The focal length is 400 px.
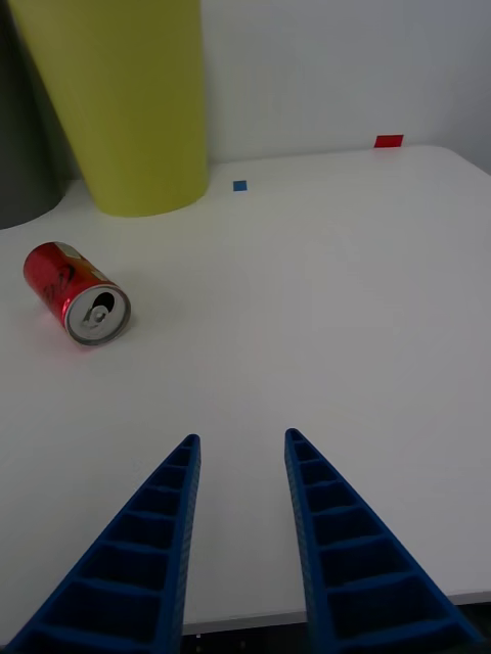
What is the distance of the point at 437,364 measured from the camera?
0.922 ft

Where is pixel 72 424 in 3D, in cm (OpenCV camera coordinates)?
(-11.1, 6.2, 26.2)

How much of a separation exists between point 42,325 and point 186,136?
0.280 metres

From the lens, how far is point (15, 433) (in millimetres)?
259

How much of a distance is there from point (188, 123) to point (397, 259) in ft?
0.933

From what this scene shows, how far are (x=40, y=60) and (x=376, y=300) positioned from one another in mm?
410

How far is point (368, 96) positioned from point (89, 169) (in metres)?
0.423

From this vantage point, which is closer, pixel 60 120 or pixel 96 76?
pixel 96 76

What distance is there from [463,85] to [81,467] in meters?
0.717

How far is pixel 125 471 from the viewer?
0.233m

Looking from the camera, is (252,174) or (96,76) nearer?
(96,76)

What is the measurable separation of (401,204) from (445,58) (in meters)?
0.273

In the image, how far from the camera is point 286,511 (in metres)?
0.209

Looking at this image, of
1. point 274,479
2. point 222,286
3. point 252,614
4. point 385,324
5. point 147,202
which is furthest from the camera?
point 147,202

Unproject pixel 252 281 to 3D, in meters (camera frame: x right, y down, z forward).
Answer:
(0.010, -0.045, 0.377)

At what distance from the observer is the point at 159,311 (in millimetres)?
350

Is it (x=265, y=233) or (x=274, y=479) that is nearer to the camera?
(x=274, y=479)

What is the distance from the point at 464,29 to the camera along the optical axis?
551 mm

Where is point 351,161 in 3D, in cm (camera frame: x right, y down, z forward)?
(16.8, -25.7, 61.1)

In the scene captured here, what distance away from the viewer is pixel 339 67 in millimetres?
570

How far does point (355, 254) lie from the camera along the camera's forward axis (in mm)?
400

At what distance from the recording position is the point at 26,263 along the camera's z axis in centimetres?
34.4

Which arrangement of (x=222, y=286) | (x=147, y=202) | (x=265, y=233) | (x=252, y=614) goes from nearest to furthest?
(x=252, y=614) → (x=222, y=286) → (x=265, y=233) → (x=147, y=202)
